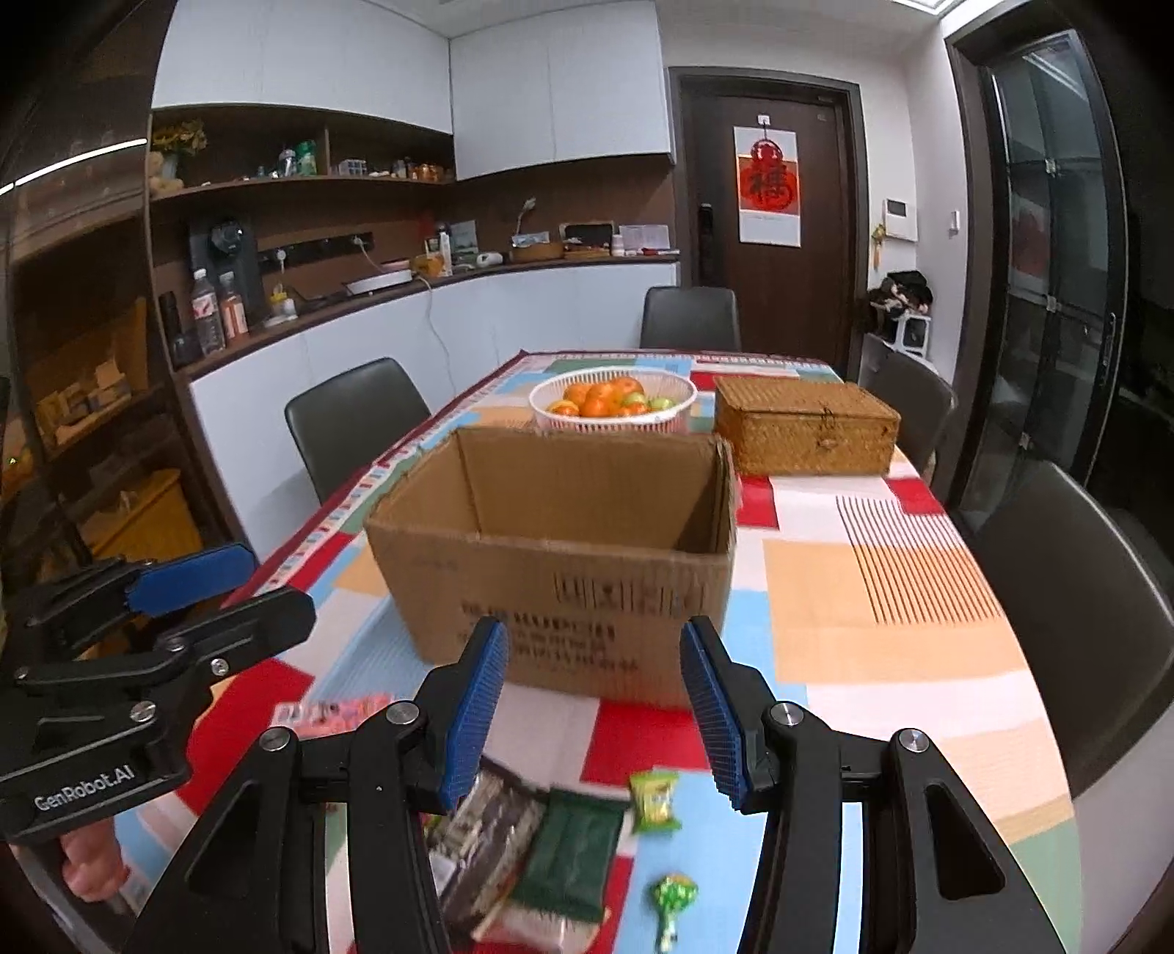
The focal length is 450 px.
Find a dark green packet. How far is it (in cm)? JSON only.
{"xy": [569, 856], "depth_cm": 19.9}
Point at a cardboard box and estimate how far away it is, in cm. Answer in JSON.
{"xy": [558, 558], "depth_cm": 23.5}
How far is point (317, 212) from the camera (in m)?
1.268
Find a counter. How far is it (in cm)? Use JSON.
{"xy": [538, 268], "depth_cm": 187.0}
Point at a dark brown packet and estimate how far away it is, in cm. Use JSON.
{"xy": [485, 837], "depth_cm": 20.5}
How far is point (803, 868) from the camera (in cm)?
4.2
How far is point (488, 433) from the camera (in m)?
0.376
